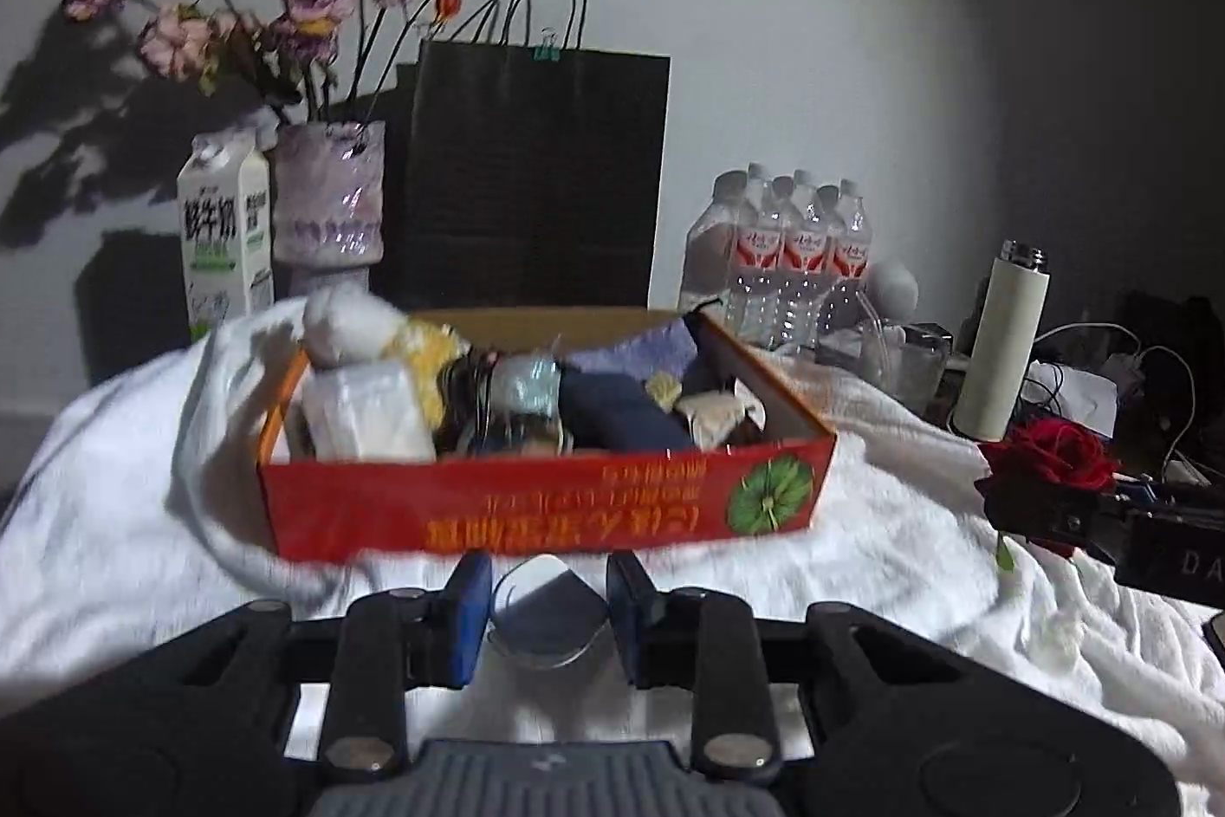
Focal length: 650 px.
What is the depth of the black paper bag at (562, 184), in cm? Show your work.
True span ~ 24.5 cm
Opposite edges: (404, 170), (657, 193)
Apparent span = sqrt((657 - 404)**2 + (193 - 170)**2) = 254 px
Distance = focal length * true span / apparent span = 650 * 24.5 / 254 = 62.7 cm
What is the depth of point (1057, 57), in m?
0.63
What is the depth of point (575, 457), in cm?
32.0
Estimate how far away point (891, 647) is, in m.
0.08
